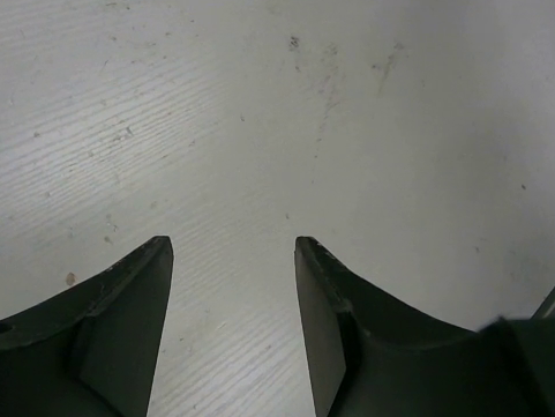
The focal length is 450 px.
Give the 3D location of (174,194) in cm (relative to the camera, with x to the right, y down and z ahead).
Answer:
(-5.4, -0.7, 23.4)

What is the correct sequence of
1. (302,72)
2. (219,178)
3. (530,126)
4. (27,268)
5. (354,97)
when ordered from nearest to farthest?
1. (27,268)
2. (219,178)
3. (302,72)
4. (354,97)
5. (530,126)

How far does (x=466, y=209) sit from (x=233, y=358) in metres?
0.220

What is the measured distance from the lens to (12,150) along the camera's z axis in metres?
0.196

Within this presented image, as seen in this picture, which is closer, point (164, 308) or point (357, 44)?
point (164, 308)

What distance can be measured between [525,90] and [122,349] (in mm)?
447

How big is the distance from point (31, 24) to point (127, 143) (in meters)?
0.074

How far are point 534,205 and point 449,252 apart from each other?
0.405ft

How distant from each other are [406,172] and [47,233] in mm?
238

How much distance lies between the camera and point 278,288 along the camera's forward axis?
0.258 meters

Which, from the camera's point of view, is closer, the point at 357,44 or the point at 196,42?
the point at 196,42

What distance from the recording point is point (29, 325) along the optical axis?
7.4 centimetres

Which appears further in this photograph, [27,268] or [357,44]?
[357,44]

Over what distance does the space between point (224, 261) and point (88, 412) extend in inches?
6.67

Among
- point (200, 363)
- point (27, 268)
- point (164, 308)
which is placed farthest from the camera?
point (200, 363)

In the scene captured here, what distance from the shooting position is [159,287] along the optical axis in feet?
0.432

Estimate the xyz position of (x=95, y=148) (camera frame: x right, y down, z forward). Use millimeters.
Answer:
(-90, -30, 216)

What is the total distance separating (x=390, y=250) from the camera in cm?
30.7

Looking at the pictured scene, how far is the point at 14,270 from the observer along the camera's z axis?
0.622 ft

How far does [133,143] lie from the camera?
22.7cm

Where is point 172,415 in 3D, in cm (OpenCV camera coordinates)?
(-5.1, 10.0, 21.6)

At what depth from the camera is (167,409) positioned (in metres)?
0.215

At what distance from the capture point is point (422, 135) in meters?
0.343
